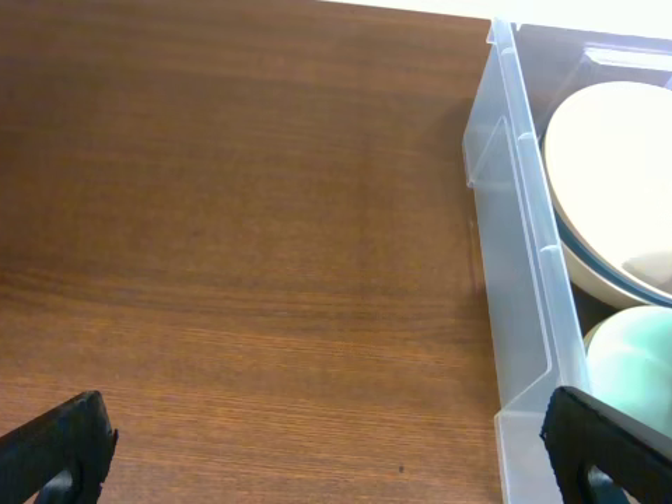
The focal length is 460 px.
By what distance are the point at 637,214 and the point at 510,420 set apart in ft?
0.747

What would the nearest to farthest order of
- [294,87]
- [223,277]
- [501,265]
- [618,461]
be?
1. [618,461]
2. [501,265]
3. [223,277]
4. [294,87]

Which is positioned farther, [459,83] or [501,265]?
[459,83]

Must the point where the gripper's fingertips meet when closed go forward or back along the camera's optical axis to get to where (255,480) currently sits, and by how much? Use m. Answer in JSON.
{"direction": "forward", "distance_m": 0.201}

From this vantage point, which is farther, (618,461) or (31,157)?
(31,157)

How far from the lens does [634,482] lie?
70 mm

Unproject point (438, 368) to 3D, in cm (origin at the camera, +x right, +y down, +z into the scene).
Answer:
(7.7, 8.8, 34.3)

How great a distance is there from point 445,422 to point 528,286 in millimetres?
117

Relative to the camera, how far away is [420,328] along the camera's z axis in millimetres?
357

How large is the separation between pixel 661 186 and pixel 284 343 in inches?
14.24

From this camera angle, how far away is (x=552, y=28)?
1.811 ft

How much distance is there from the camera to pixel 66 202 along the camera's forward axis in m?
0.386

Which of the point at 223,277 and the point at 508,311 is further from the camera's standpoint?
the point at 223,277

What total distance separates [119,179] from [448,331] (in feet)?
1.020

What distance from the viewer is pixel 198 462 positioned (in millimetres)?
298

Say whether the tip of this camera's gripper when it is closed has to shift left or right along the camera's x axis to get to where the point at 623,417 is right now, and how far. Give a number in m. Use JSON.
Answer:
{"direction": "right", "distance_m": 0.051}

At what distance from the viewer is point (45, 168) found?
0.401 m

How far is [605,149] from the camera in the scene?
409mm

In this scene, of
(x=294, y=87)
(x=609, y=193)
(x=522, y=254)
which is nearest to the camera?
(x=522, y=254)

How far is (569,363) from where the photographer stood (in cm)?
21.6

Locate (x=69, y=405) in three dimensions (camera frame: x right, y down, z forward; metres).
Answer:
(-0.050, 0.029, 0.084)

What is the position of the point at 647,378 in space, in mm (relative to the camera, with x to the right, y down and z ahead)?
(226, 92, 327)

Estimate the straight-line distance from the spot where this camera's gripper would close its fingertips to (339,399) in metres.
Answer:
0.242

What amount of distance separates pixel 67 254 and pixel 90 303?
0.050 meters

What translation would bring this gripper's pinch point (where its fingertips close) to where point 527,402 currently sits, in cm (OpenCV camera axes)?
(12.0, 6.0, 18.7)

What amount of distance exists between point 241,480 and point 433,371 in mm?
155

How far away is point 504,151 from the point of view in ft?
1.080
